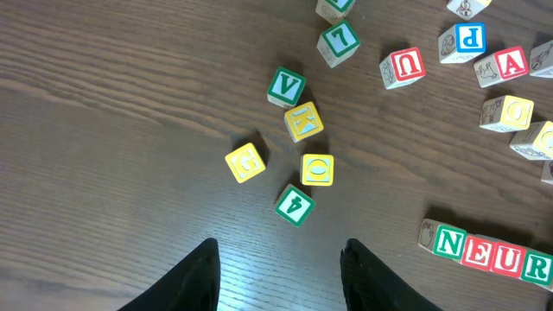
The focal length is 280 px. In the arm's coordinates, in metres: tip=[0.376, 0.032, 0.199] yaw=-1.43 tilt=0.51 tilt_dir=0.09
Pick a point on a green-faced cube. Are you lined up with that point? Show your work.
Green-faced cube: pixel (295, 203)
Spot straight below the gripper: (271, 198)
Error right in the picture ~ 0.022 m
Error up in the picture ~ -0.001 m
Picture right, in the arm's axes = (cos(yaw), sin(yaw)) = (cos(-1.43), sin(-1.43)) = (0.140, -0.990)
Picture up, in the arm's axes = (-sin(yaw), cos(yaw)) = (0.990, 0.140)
Move = error right * picture right + error up * picture up = 0.022 * (0.140, -0.990) + (-0.001) * (0.990, 0.140) = (0.002, -0.022) m
Goal = tip + move = (0.376, 0.032) + (0.002, -0.022) = (0.378, 0.010) m
Length of the move = sqrt(0.002**2 + (-0.022)**2) = 0.022 m
Lined up (within 0.02 m)? 0.022 >= 0.02, so no
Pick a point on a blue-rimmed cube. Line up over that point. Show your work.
Blue-rimmed cube: pixel (461, 42)
Spot straight below the gripper: (271, 198)
Error right in the picture ~ 0.187 m
Error up in the picture ~ 0.160 m
Picture right, in the arm's axes = (cos(yaw), sin(yaw)) = (cos(-1.43), sin(-1.43)) = (0.140, -0.990)
Picture up, in the arm's axes = (-sin(yaw), cos(yaw)) = (0.990, 0.140)
Move = error right * picture right + error up * picture up = 0.187 * (0.140, -0.990) + 0.160 * (0.990, 0.140) = (0.185, -0.163) m
Goal = tip + move = (0.376, 0.032) + (0.185, -0.163) = (0.561, -0.131) m
Length of the move = sqrt(0.185**2 + (-0.163)**2) = 0.247 m
Already lined up (within 0.02 m)? 0.247 >= 0.02, so no
